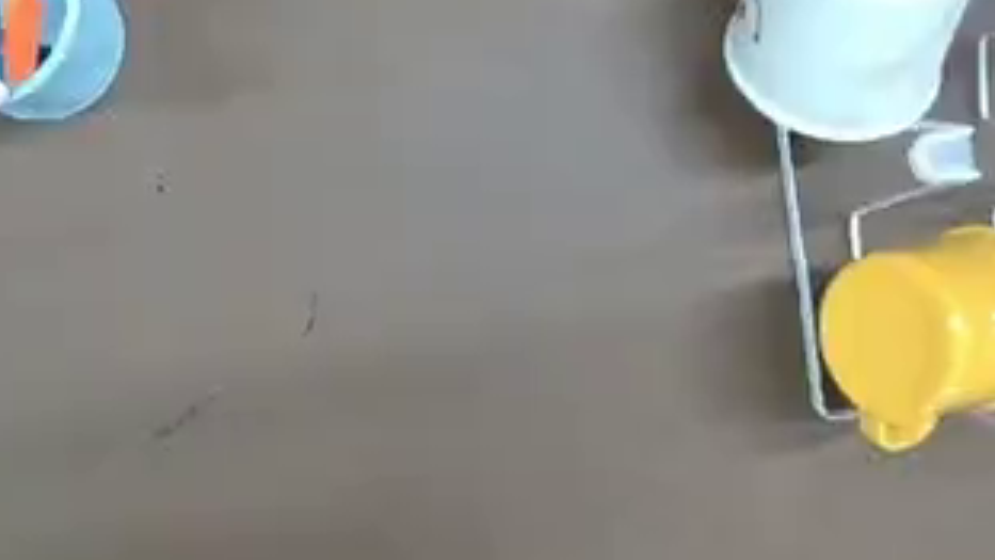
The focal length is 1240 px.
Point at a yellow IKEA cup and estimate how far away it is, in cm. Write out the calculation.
Pixel: (948, 328)
Edge pixels: (915, 251), (975, 409)
Span in pixels = √((975 - 915)² + (409 - 251)²) = 169 px
Real span ≈ 6.8 cm
Depth = focal length × real span / span in pixels = 1240 × 6.8 / 169 = 49.9 cm
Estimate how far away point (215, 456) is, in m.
0.61
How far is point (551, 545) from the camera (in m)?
0.62
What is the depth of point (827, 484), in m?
0.62
